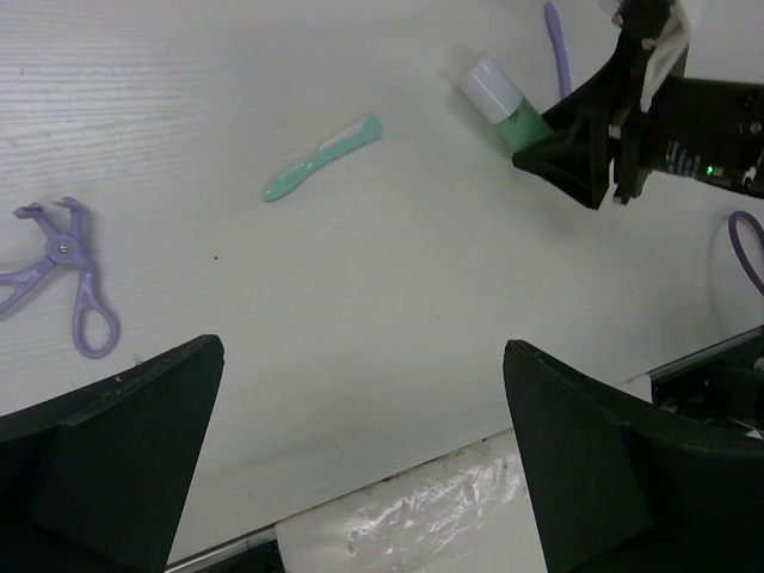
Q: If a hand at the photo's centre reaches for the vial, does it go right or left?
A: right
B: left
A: A
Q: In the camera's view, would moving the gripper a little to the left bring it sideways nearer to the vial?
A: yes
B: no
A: B
